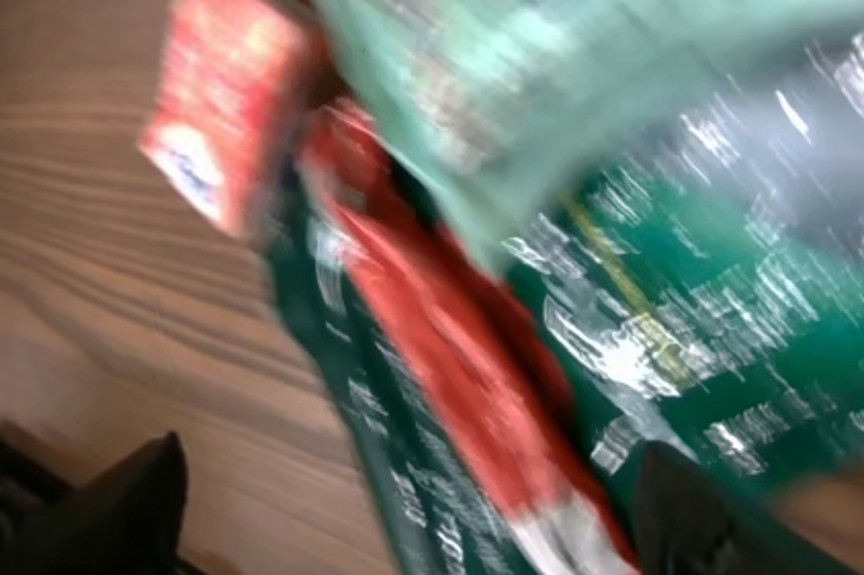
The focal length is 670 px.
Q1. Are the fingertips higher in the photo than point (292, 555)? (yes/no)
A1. yes

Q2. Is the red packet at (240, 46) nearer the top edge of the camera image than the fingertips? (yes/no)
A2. yes

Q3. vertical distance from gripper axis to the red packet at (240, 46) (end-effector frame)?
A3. 0.038 m up

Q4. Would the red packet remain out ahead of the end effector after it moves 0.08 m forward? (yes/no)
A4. yes

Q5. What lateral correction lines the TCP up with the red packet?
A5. 0.052 m to the left

